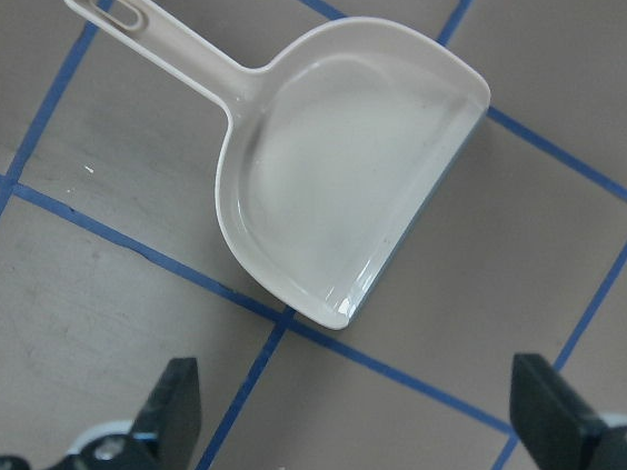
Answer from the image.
Which one is closer to the lens, the point at (26, 176) or the point at (491, 303), in this image?
=> The point at (26, 176) is the nearer one.
Tell me how far into the scene the point at (564, 327) sits, measured from the camera.
=> Roughly 46.6 centimetres from the viewpoint.
What's the distance to the point at (200, 18) from the camera position?
=> It's 39.9 centimetres away.
